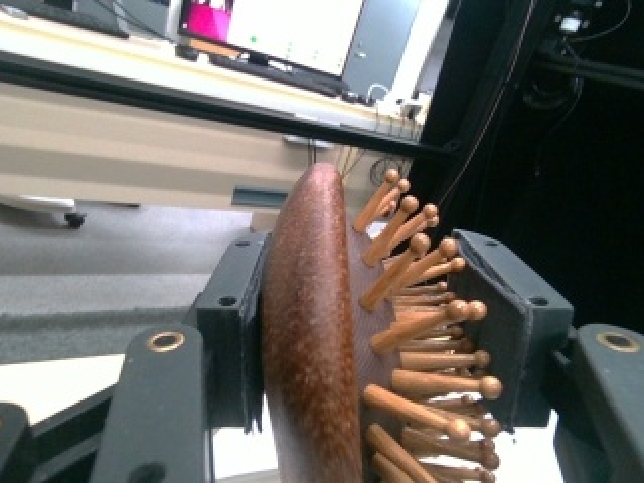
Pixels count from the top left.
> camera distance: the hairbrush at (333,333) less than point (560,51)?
Yes.
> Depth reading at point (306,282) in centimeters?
About 7.9 cm.
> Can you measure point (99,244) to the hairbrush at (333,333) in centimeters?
About 172.2 cm.
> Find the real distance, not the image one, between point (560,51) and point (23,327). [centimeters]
About 162.6 cm.
